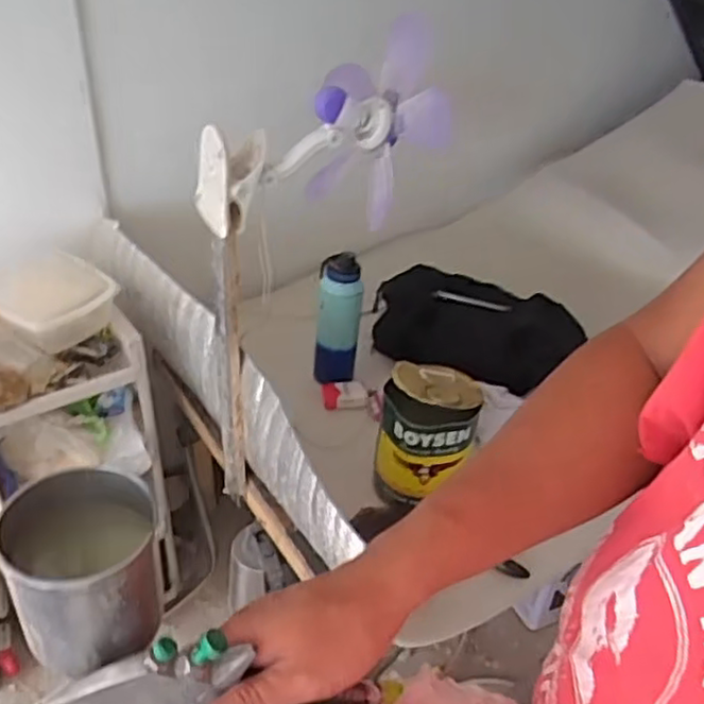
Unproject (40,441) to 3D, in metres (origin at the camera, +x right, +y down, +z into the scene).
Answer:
(-0.575, 0.165, 1.351)

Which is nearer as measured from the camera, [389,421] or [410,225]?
[389,421]

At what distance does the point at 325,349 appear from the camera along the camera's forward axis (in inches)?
59.30

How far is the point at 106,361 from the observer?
1306 mm

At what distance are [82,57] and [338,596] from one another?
130.7 centimetres

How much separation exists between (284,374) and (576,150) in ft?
4.28

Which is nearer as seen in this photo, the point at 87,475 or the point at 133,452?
the point at 87,475

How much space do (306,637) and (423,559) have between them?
0.252 feet

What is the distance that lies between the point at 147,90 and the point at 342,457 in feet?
2.86

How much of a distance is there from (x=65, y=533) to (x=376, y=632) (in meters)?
0.17

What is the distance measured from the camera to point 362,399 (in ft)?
4.92

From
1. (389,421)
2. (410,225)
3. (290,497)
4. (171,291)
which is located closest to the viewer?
(290,497)

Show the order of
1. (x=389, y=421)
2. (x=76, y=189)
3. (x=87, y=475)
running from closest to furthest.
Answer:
(x=87, y=475), (x=389, y=421), (x=76, y=189)

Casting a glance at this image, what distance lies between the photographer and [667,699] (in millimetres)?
311

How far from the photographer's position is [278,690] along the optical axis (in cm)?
37.4

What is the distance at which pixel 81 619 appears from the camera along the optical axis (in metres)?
0.36

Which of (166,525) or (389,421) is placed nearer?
(389,421)

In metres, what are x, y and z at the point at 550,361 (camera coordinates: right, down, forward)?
(0.426, 0.021, 1.564)

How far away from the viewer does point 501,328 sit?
1580mm

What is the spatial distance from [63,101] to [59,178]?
0.672ft

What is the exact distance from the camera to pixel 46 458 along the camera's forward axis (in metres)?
1.34

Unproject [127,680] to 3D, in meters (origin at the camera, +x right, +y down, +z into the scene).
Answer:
(-0.112, 0.164, 0.363)

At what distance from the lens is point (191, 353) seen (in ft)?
4.38
